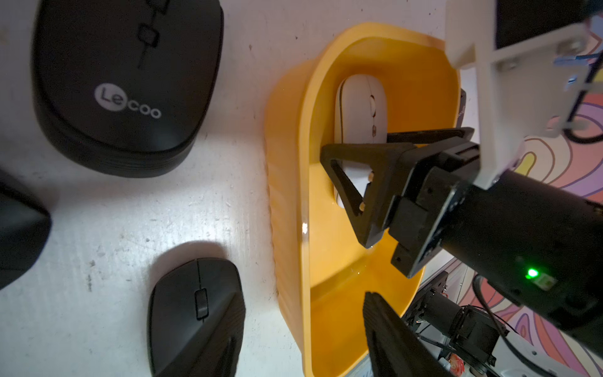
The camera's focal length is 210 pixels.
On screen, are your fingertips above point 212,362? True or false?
True.
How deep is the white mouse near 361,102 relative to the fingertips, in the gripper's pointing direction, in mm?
114
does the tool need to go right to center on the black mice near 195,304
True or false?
False.
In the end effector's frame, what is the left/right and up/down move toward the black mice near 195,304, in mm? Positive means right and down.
-66, 32
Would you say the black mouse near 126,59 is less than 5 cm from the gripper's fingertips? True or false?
False.
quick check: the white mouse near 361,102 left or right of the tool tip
right
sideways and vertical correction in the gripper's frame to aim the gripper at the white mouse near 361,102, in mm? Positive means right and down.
47, -67
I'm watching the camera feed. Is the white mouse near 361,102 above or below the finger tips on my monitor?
Above.
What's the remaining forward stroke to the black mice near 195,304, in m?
0.023
